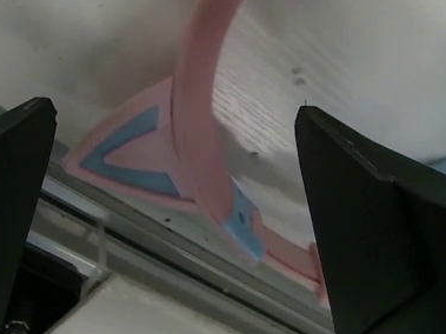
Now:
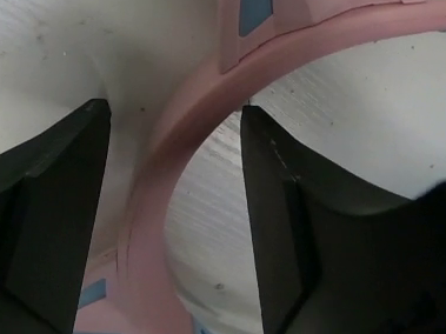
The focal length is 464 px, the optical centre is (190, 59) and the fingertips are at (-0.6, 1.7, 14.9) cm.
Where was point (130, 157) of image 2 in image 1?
out of view
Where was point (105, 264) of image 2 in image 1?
[160, 90]
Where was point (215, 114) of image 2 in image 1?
out of view
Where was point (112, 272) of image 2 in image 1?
[165, 103]
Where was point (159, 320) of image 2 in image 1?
[205, 168]
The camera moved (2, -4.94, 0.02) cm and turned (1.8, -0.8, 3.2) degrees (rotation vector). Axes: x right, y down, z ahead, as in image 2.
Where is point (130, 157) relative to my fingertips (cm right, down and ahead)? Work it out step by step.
Match in image 1: out of view, so can't triangulate
Depth ~ 15.8 cm
Right of the camera = (x - centre x) * depth / focal length = (130 - 190) * 15.8 / 464 = -2.0 cm
Down from the camera = (y - centre y) * depth / focal length = (157 - 59) * 15.8 / 464 = 3.3 cm
From the fingertips = (right, down, depth) - fingertips = (-2.0, 3.3, 15.8) - (-0.6, 1.7, 14.9) = (-1.4, 1.6, 0.9) cm
Between the fingers? maybe
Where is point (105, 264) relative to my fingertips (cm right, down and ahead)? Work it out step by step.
Match in image 1: (160, 90)
Lens distortion: small
With the camera's turn undone = (160, 90) rotated by (-1.8, 0.8, -3.2) degrees = (169, 106)
Shift in y = 106 - 264 = -158 px
Pixels from centre = 106 - 59 = 47 px
Depth = (focal length * move down - pixels from centre * move ahead) / shift = (464 * (-4.94) - 47 * 0.02) / (-158) = (-2292.16 - 0.94) / (-158) = -2293.1 / (-158) = 14.5 cm
Right of the camera = (x - centre x) * depth / focal length = (105 - 190) * 14.5 / 464 = -2.7 cm
Down from the camera = (y - centre y) * depth / focal length = (264 - 59) * 14.5 / 464 = 6.4 cm
From the fingertips = (right, down, depth) - fingertips = (-2.7, 6.4, 14.5) - (-0.6, 1.7, 14.9) = (-2.1, 4.7, -0.4) cm
Between the fingers? no
